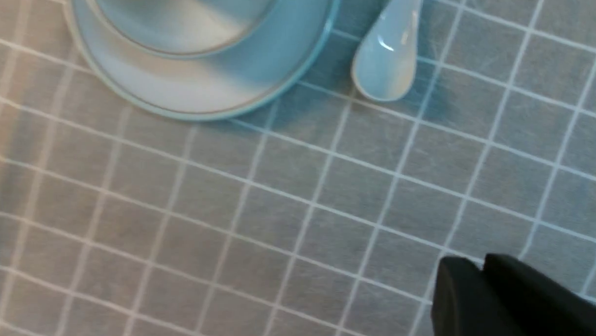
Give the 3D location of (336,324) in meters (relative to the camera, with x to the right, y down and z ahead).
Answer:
(0.028, 0.113, 0.318)

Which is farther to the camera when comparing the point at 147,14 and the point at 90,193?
the point at 90,193

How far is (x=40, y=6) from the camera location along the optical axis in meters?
0.32

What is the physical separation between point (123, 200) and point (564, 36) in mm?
324

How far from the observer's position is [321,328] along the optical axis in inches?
12.57

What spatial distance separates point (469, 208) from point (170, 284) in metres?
0.22

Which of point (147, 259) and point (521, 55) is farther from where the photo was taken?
point (147, 259)

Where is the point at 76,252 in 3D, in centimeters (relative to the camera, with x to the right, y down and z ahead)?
(-16.2, 6.2, 33.2)

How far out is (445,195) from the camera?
0.30m

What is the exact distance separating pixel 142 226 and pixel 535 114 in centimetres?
28.4

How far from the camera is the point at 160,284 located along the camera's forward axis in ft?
1.08

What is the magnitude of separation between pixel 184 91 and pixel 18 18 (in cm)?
13.6

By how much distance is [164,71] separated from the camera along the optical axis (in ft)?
1.01

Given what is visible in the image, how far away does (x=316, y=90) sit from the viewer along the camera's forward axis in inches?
12.13

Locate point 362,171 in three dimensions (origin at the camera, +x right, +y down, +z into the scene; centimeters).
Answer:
(4.5, 0.2, 30.9)

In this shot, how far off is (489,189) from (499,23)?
4.38 inches

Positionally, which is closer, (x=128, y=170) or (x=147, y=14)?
(x=147, y=14)

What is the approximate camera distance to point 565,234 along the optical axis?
11.73 inches

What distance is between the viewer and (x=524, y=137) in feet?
0.97

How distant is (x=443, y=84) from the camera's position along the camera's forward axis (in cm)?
30.0

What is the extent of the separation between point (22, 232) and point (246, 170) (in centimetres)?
17.3
